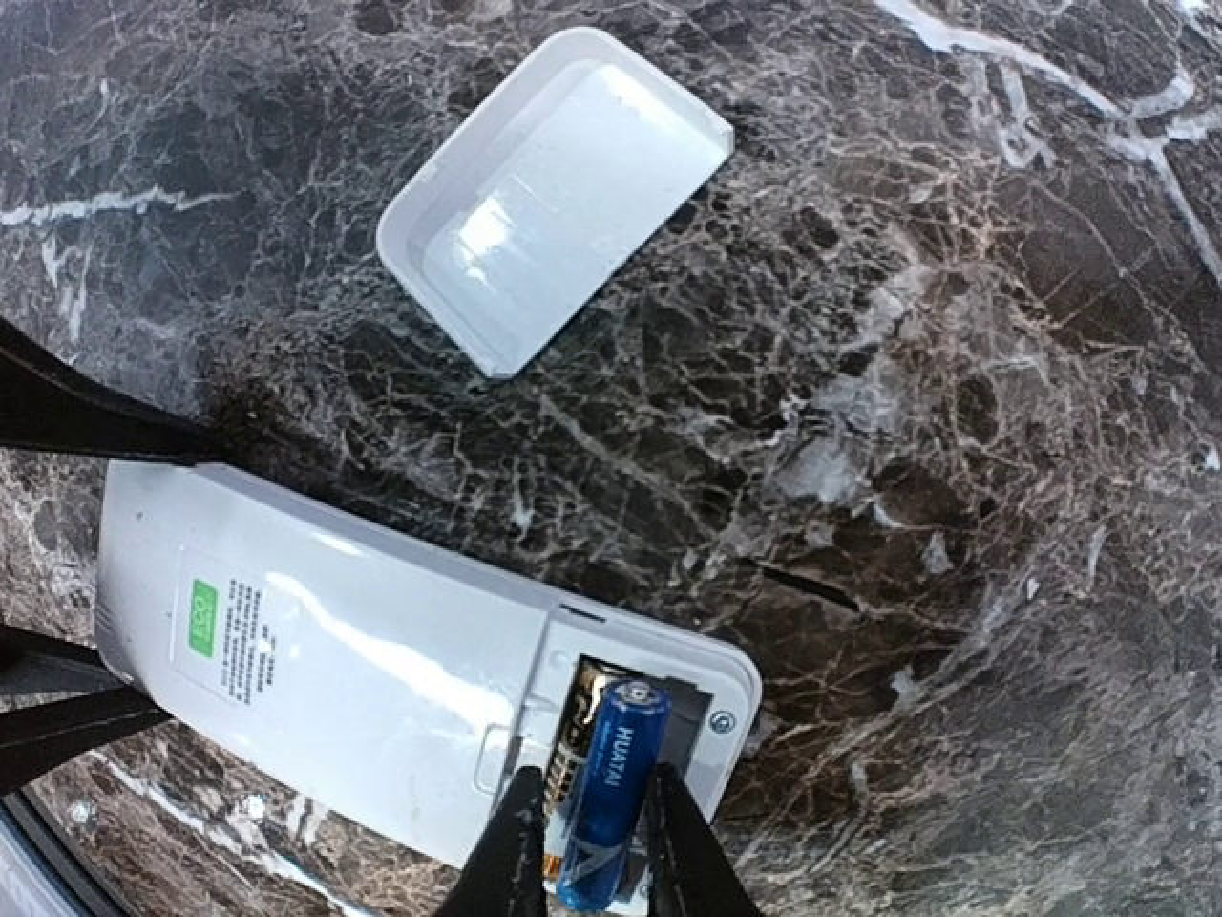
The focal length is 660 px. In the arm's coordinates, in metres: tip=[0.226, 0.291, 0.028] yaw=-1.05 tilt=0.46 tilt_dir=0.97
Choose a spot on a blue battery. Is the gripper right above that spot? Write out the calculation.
Blue battery: at (631, 726)
Going straight down, the gripper lands at: (595, 792)
Error right in the image ≈ 0.006 m
Error up in the image ≈ 0.015 m
Image right, in the arm's axes = (cos(yaw), sin(yaw)) = (cos(-1.05), sin(-1.05)) = (0.498, -0.867)
Image up, in the arm's axes = (-sin(yaw), cos(yaw)) = (0.867, 0.498)
Move = error right * image right + error up * image up = 0.006 * (0.498, -0.867) + 0.015 * (0.867, 0.498) = (0.016, 0.002) m
Goal = tip + move = (0.226, 0.291) + (0.016, 0.002) = (0.242, 0.293) m
Length of the move = sqrt(0.016^2 + 0.002^2) = 0.016 m
Lined up (within 0.02 m)? 0.016 < 0.02, so yes
